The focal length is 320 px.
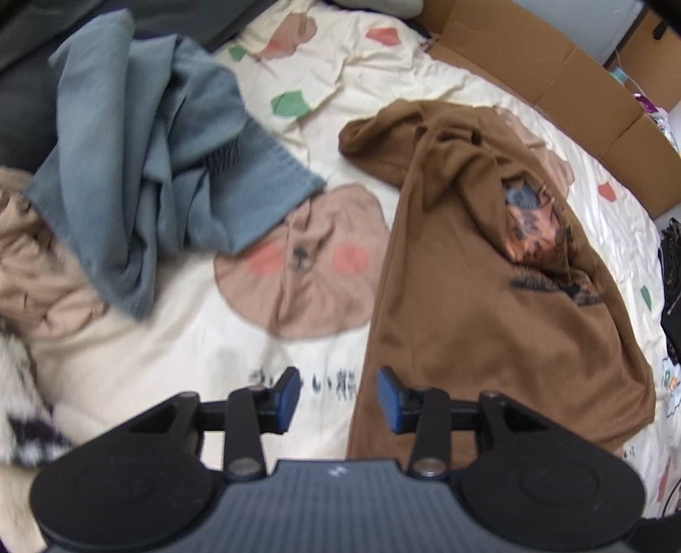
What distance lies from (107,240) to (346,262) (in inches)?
8.99

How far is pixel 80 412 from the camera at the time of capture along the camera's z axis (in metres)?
0.212

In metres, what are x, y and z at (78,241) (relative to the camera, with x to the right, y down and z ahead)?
(-0.218, -0.047, 0.193)

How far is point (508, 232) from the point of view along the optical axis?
31.1 cm

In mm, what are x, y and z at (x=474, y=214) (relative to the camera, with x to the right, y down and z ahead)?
(153, -93, 317)

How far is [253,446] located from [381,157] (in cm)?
35.8

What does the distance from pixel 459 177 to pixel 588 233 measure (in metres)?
0.317

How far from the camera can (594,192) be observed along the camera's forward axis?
0.452m

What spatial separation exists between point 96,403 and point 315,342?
0.760 feet

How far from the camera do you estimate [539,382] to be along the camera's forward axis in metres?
0.270

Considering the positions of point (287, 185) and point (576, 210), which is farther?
point (576, 210)

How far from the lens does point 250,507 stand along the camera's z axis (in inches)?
1.77

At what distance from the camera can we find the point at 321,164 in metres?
0.360

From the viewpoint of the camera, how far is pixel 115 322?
0.252 metres

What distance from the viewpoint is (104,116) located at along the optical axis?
6.80 inches

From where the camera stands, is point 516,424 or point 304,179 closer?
point 516,424

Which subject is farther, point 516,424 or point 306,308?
point 306,308

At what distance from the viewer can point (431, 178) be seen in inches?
12.08

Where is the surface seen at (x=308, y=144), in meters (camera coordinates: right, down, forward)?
(-0.038, -0.196, 0.365)

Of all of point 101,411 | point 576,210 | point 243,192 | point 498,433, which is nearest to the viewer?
point 498,433

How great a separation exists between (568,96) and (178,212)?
2.737 ft

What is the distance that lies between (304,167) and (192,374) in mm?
252

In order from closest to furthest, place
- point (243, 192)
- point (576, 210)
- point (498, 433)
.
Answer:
1. point (498, 433)
2. point (243, 192)
3. point (576, 210)
